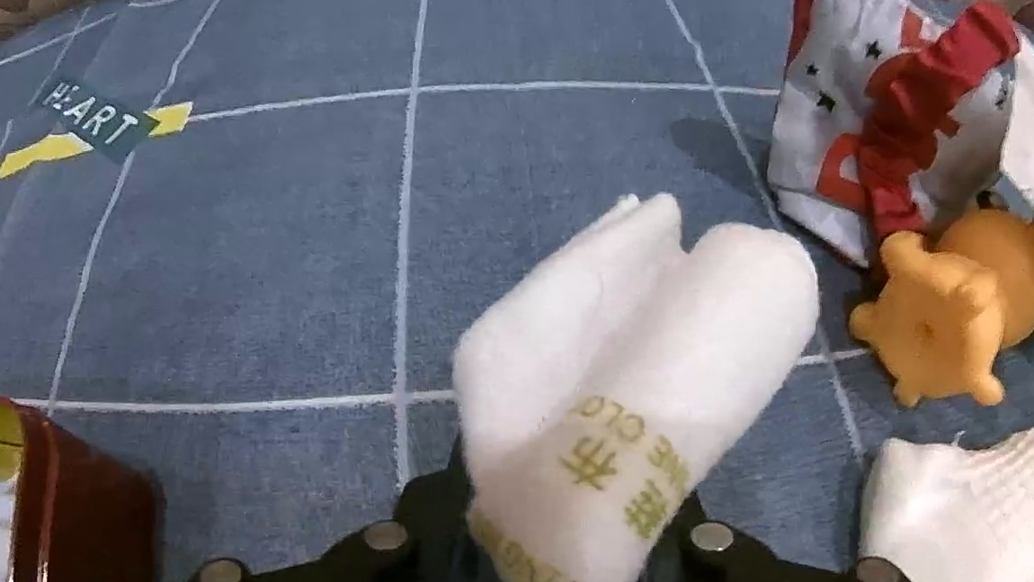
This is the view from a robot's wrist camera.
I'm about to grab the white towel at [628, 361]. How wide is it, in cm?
About 4.6 cm.
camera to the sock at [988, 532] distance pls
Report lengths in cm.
About 9.4 cm.
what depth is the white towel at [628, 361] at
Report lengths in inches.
About 3.4 in.
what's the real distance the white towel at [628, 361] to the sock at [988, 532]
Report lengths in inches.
About 4.3 in.
